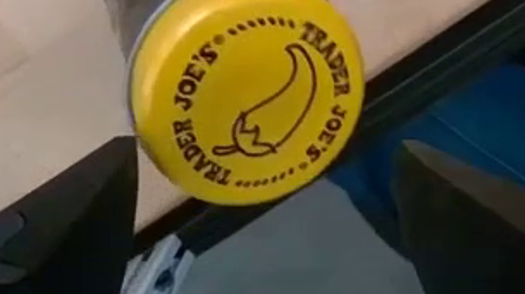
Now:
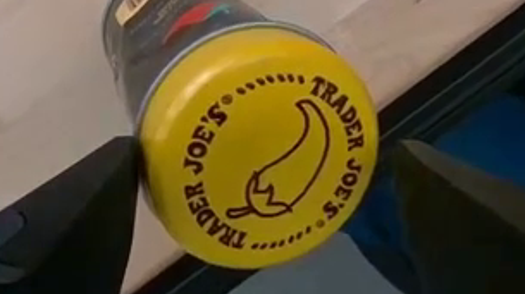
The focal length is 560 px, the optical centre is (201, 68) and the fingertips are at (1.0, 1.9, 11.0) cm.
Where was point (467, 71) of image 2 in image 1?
[481, 29]
